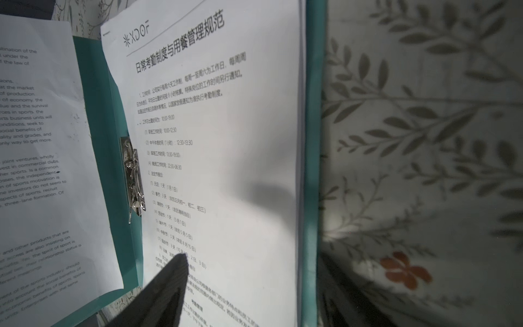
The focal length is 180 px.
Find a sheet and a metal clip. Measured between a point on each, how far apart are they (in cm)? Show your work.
Sheet: at (58, 263), depth ≈ 19.6 cm
Metal clip: at (129, 153), depth ≈ 21.0 cm
Gap in the image plane ≈ 13.0 cm
Depth gap = 21.0 - 19.6 = 1.4 cm
Distance = √(gap in the image plane² + depth gap²) = √(13.0² + 1.4²) = 13.1 cm
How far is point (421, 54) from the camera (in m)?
0.062
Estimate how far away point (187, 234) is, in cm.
15.7
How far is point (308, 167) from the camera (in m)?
0.091
